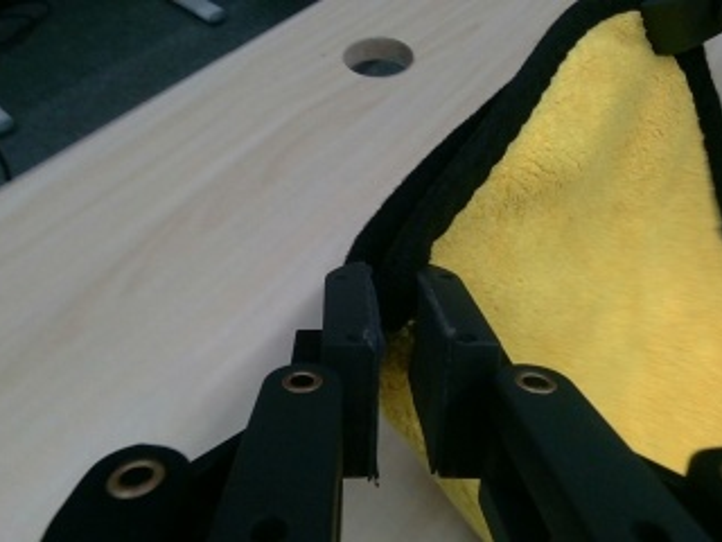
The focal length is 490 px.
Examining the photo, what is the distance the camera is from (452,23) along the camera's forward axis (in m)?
0.370

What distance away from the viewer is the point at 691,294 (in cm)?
22.2

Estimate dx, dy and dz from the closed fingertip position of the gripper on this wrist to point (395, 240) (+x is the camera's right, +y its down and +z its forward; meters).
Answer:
(0.002, -0.014, 0.007)

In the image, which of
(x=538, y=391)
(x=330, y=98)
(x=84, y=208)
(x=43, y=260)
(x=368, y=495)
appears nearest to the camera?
(x=538, y=391)

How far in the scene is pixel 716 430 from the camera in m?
0.191

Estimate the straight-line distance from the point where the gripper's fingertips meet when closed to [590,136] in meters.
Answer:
0.103

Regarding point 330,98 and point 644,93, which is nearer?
point 644,93

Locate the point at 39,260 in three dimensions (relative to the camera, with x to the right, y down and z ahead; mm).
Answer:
(-166, -5, 244)

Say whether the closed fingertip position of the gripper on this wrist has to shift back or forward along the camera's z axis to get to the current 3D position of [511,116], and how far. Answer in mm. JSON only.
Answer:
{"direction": "forward", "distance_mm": 26}

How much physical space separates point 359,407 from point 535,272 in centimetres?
11.5

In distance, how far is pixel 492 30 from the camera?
0.364m

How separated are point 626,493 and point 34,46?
7.116ft

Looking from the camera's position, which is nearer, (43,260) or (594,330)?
(594,330)

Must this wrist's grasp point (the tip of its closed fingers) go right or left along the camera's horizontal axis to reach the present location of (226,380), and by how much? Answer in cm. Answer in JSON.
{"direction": "left", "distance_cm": 6.4}

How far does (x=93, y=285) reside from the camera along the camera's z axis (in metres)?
0.235

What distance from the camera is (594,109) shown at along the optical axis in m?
0.166

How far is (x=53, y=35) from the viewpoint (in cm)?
171.8

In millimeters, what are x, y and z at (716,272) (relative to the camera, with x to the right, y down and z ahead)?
(165, 1, 231)

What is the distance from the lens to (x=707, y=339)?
21.1 centimetres

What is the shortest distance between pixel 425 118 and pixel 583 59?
15.0 centimetres

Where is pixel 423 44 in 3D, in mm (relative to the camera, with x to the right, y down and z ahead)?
(45, -164, 354)

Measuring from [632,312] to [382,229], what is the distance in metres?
0.138

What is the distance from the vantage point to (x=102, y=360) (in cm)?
21.3

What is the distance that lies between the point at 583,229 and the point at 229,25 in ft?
6.144

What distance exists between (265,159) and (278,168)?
12mm

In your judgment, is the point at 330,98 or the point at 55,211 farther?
the point at 330,98

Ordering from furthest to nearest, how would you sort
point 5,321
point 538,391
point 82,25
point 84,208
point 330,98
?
point 82,25
point 330,98
point 84,208
point 5,321
point 538,391
